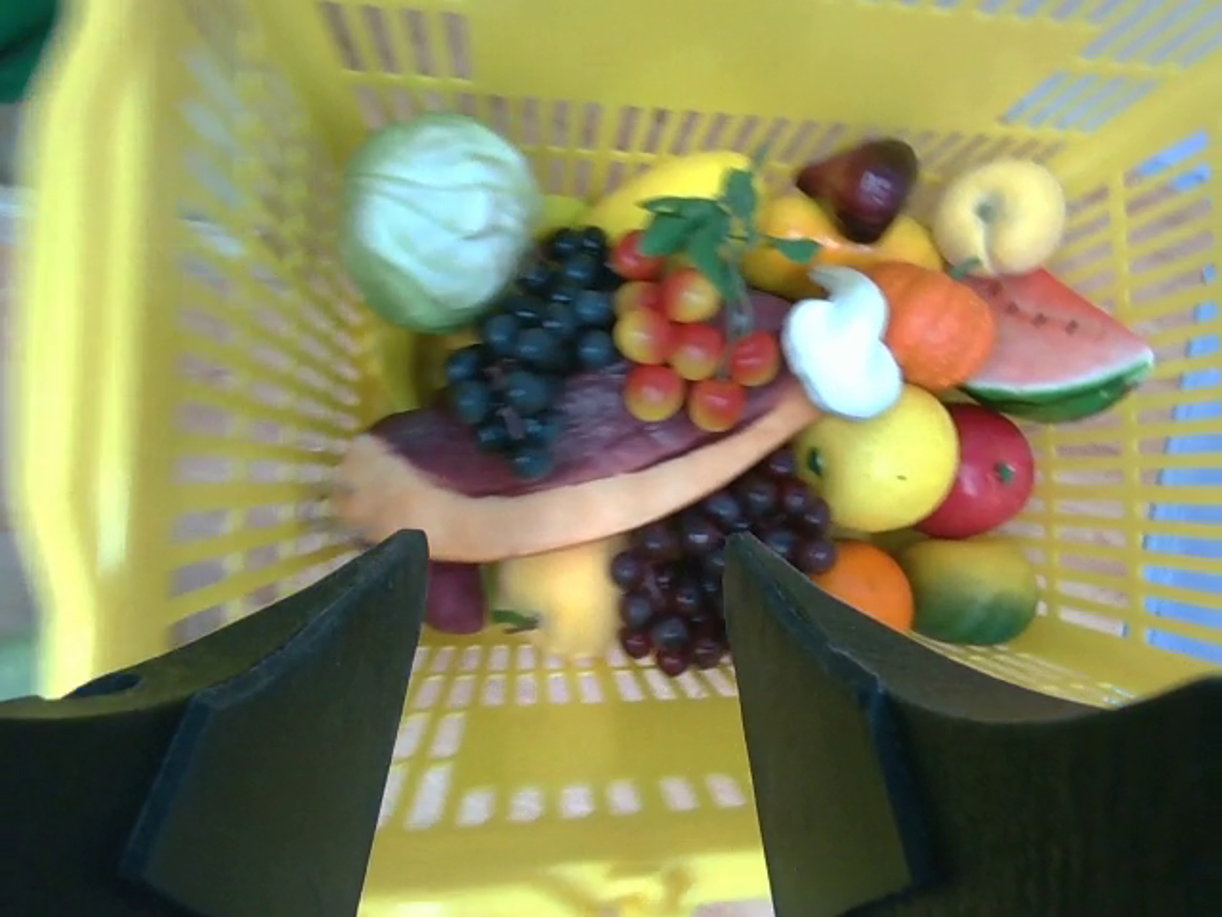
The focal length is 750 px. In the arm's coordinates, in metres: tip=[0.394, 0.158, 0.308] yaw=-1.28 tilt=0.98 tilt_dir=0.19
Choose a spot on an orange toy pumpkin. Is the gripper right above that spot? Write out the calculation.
Orange toy pumpkin: at (940, 339)
Spot straight below the gripper: (525, 540)
Gap right in the image ≈ 0.193 m
Gap up in the image ≈ 0.096 m
Image right, in the arm's axes = (cos(yaw), sin(yaw)) = (cos(-1.28), sin(-1.28)) = (0.287, -0.958)
Image up, in the arm's axes = (-sin(yaw), cos(yaw)) = (0.958, 0.287)
Move = gap right · image right + gap up · image up = 0.193 · (0.287, -0.958) + 0.096 · (0.958, 0.287) = (0.147, -0.157) m
New position = tip + move = (0.394, 0.158) + (0.147, -0.157) = (0.541, 0.001) m
Distance to move = √(0.147² + (-0.157)²) = 0.215 m
Lined up (within 0.02 m)? 0.215 ≥ 0.02, so no
